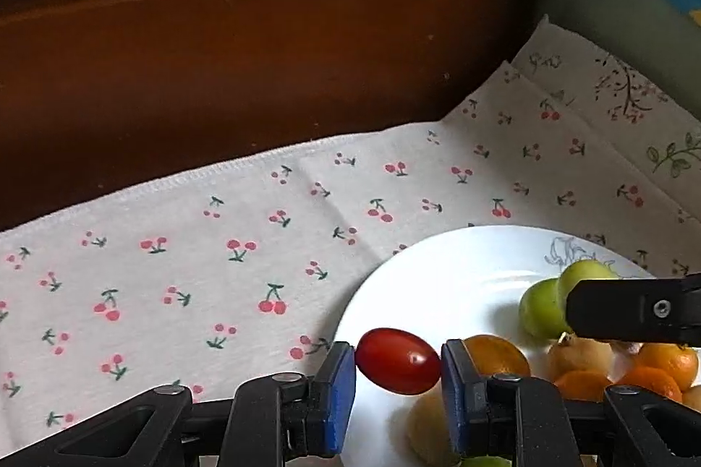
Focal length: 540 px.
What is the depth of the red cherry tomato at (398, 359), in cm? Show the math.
True span ~ 1.6 cm
Opposite edges: (387, 389), (409, 333)
Span in pixels = sqrt((409 - 387)**2 + (389 - 333)**2) = 60 px
Distance = focal length * true span / span in pixels = 540 * 1.6 / 60 = 14.4 cm
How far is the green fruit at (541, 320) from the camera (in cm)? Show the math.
True span ~ 2.6 cm
Opposite edges: (534, 284), (546, 340)
Span in pixels = sqrt((546 - 534)**2 + (340 - 284)**2) = 57 px
Distance = focal length * true span / span in pixels = 540 * 2.6 / 57 = 24.6 cm
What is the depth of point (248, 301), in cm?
23.7
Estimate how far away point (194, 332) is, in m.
0.217
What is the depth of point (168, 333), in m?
0.213
